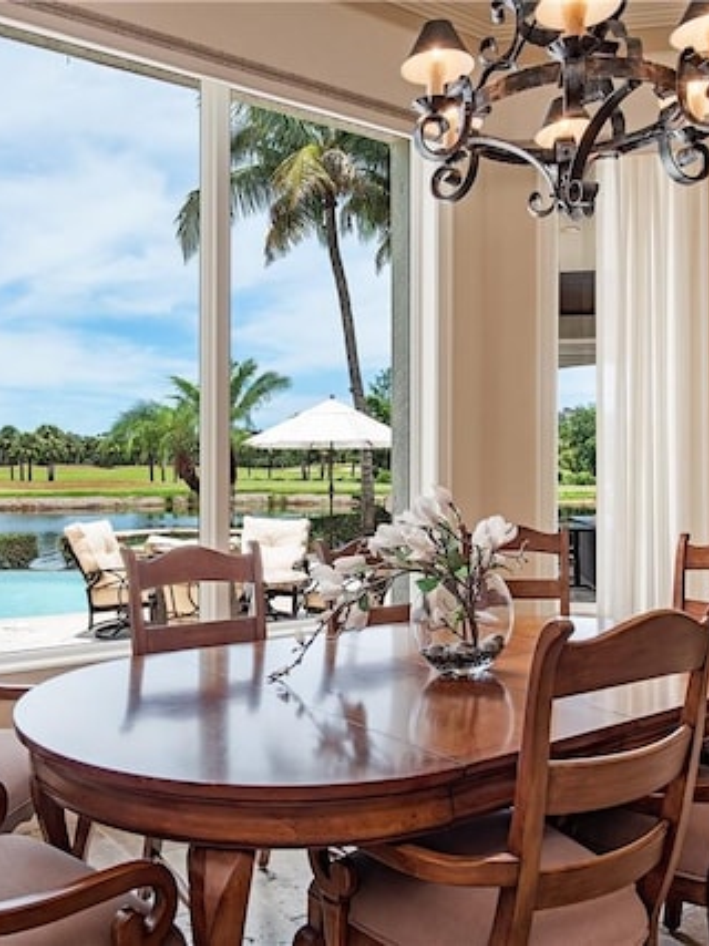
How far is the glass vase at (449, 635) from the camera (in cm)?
210.4
